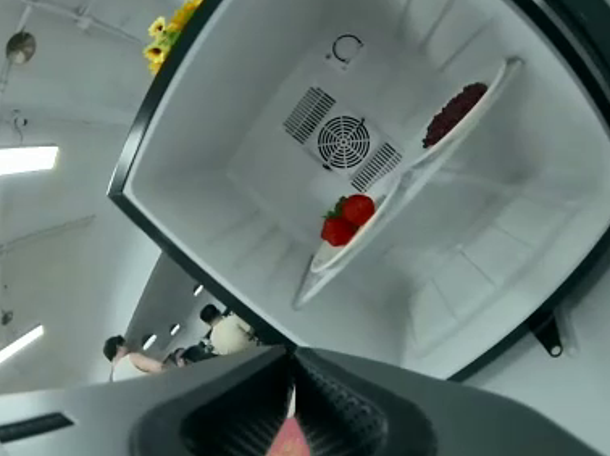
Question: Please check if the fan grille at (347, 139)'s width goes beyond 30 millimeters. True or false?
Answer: true

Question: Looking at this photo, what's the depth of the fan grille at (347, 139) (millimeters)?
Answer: 364 millimeters

